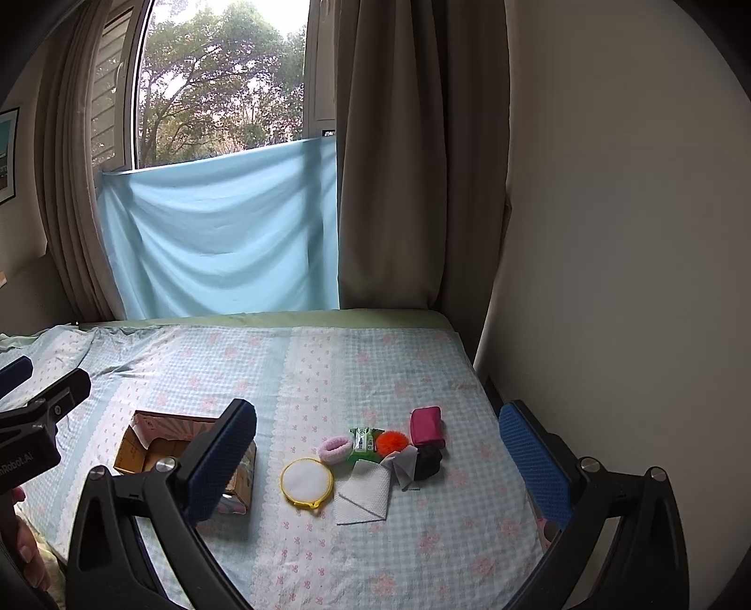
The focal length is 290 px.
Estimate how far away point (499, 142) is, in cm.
72.2
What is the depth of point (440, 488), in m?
0.503
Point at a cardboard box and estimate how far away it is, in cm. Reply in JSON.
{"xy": [152, 437], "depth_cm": 52.1}
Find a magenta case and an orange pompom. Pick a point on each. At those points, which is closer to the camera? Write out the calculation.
Magenta case: pixel (426, 418), depth ≈ 61.2 cm
Orange pompom: pixel (389, 441), depth ≈ 55.2 cm
Depths: 55.2 < 61.2
Closer to the camera: orange pompom
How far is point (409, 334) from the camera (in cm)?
93.2
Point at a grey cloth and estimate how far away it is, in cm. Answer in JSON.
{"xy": [449, 92], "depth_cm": 66.3}
